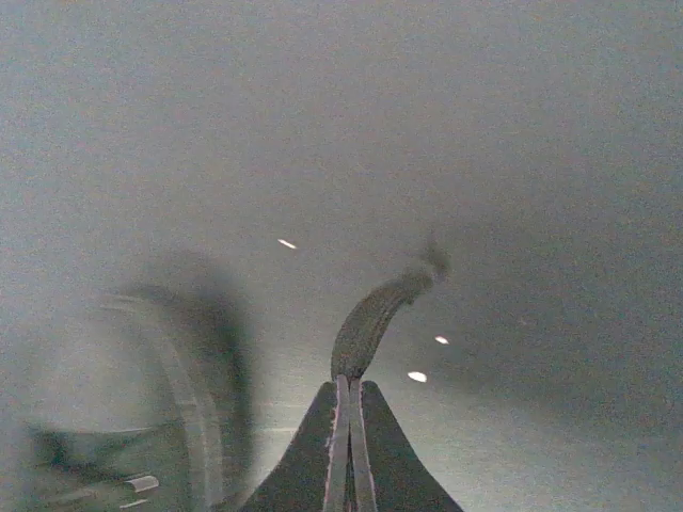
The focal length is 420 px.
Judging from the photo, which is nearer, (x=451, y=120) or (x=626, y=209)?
(x=626, y=209)

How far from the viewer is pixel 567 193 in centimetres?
17.2

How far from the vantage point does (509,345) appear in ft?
0.54

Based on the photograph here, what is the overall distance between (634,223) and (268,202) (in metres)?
0.15

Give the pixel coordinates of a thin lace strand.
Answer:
(374, 315)

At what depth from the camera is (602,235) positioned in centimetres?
16.6

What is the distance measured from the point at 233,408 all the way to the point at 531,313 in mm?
126

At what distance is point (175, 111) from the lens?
0.720 feet

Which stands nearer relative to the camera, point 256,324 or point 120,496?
point 120,496

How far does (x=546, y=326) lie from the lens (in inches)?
6.46

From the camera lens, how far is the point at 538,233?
0.17 m

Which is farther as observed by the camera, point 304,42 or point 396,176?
point 304,42

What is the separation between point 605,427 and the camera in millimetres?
154

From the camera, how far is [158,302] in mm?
162

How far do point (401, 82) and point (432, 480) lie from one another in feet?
0.59

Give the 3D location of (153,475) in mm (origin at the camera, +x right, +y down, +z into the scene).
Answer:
(-62, 73, 139)

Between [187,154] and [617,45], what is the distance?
20.5 cm

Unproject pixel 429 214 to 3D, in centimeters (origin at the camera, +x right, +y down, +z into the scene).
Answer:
(4.0, -1.8, 18.2)
